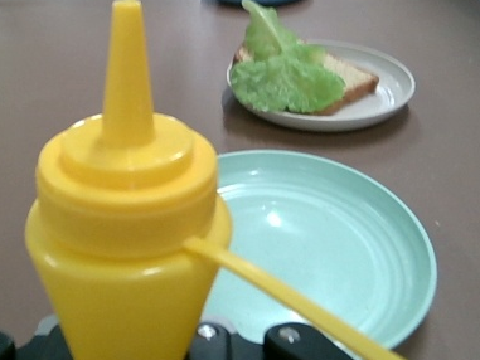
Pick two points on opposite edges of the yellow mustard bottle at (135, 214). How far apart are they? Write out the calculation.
Real size ~ 3.7 cm
Endpoints: (35, 177), (220, 247)
Size in pixels = sqrt((220 - 35)**2 + (247 - 177)**2) = 198 px
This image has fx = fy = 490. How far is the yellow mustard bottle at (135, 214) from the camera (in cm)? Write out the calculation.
Depth = focal length * real size / size in pixels = 490 * 3.7 / 198 = 9.2 cm
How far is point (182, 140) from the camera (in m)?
0.094
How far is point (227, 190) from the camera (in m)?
0.394
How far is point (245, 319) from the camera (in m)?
0.291
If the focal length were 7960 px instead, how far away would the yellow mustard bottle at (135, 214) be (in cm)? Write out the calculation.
Depth = focal length * real size / size in pixels = 7960 * 3.7 / 198 = 148.7 cm
